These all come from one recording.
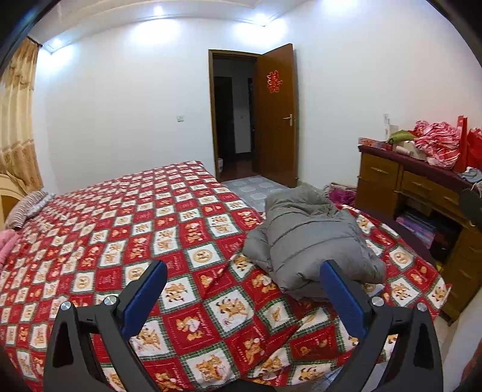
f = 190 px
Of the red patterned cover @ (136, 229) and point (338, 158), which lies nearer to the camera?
the red patterned cover @ (136, 229)
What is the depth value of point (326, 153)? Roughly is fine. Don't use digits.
one thousand eight hundred three millimetres
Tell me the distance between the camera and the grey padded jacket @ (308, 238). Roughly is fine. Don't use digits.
three hundred twenty millimetres
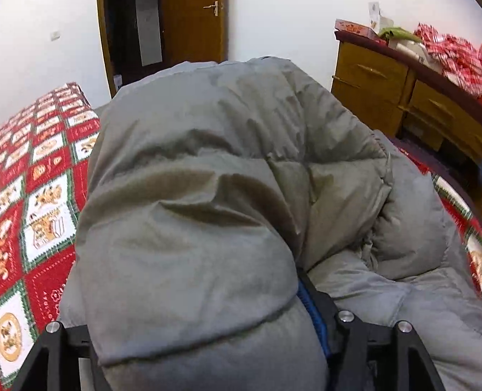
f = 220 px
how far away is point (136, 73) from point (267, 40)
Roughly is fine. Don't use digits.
two thousand four hundred sixty-two millimetres
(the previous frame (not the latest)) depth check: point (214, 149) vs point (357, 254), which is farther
point (214, 149)
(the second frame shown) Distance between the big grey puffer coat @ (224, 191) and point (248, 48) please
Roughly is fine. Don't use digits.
one thousand eight hundred fifty-four millimetres
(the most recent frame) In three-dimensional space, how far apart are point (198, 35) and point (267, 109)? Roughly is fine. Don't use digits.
two thousand one hundred sixty-four millimetres
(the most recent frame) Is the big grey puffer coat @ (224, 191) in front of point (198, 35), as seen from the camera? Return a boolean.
true
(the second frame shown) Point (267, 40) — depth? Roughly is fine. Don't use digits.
one thousand three hundred twenty-three millimetres
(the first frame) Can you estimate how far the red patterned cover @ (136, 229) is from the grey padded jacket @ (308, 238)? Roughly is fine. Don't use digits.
five hundred sixty millimetres
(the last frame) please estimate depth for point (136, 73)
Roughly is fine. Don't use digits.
two thousand seven hundred ninety-two millimetres
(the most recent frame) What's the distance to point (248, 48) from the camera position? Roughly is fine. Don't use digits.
one thousand four hundred ninety-one millimetres
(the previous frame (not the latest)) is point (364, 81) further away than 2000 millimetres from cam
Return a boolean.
false
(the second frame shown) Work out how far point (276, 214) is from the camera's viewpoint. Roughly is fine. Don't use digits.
ninety-two millimetres
